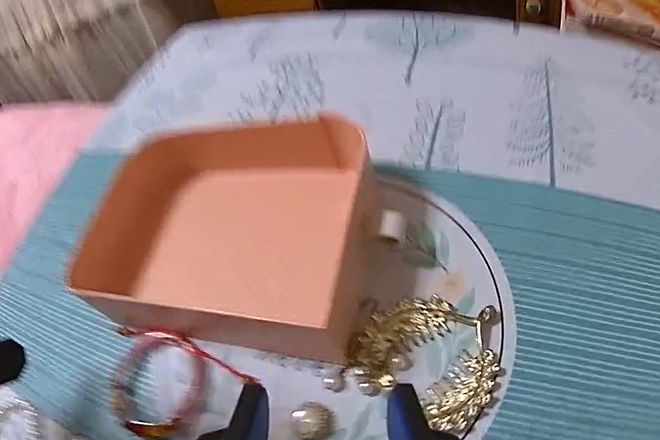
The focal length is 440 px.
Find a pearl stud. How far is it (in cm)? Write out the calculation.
Pixel: (313, 421)
Edge pixels: (291, 420), (334, 423)
Span in pixels = sqrt((334 - 291)^2 + (423 - 420)^2) = 43 px
True span: about 2.1 cm
Depth = focal length * true span / span in pixels = 440 * 2.1 / 43 = 21.5 cm
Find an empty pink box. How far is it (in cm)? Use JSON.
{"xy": [247, 247], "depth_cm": 26.3}
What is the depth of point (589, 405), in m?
0.173
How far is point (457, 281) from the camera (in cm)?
22.2
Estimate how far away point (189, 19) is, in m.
1.119
